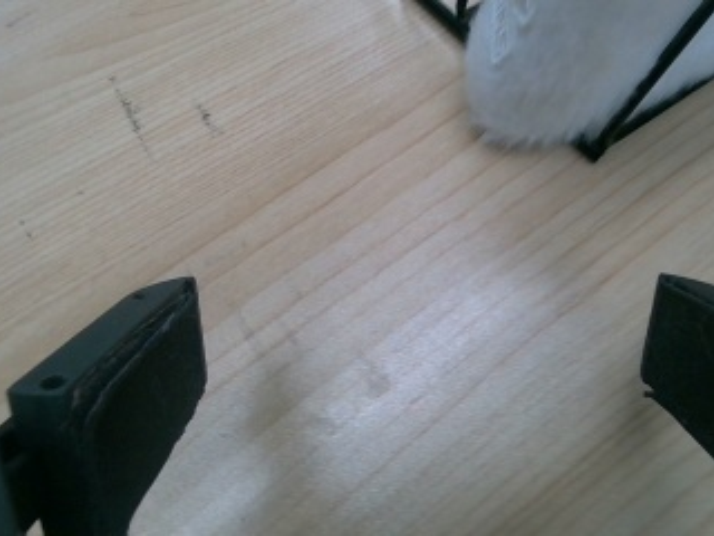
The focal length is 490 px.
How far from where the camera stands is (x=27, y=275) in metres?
0.15

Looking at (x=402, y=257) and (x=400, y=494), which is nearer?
(x=400, y=494)

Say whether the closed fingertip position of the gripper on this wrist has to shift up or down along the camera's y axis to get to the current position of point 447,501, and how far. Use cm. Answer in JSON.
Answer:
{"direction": "down", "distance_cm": 4.5}

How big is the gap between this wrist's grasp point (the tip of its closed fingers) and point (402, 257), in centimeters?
2.1

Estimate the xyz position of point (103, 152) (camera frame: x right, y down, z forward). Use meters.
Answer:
(-0.082, -0.037, 0.160)

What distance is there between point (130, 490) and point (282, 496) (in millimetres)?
50

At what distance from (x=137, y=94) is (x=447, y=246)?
11.9 cm

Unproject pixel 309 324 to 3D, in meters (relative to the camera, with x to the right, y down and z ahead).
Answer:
(-0.013, 0.015, 0.128)

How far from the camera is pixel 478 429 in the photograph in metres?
0.11

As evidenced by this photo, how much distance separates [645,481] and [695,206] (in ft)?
0.24

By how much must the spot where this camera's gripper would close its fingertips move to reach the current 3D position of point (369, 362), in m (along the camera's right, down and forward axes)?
(-0.010, 0.016, 0.009)

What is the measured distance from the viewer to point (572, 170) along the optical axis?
0.443ft

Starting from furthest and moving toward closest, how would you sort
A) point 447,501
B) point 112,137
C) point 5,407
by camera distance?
point 112,137
point 5,407
point 447,501

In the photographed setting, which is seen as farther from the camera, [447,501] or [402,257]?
[402,257]

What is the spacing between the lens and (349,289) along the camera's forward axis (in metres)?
0.13

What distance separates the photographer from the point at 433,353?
0.396 feet

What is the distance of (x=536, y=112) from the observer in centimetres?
12.6

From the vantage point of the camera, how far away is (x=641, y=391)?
0.11 m

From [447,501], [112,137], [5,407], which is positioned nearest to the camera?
[447,501]

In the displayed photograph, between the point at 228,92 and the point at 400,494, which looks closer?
the point at 400,494

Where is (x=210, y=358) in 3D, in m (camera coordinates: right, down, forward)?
(-0.038, 0.024, 0.128)

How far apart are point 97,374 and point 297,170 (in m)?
0.10

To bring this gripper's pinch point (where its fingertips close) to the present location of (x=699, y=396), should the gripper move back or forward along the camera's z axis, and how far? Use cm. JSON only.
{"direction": "back", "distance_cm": 3.6}

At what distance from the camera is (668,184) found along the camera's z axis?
130mm

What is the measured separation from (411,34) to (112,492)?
0.506ft

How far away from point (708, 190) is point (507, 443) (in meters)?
0.09

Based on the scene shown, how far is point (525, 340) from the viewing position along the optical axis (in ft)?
0.39
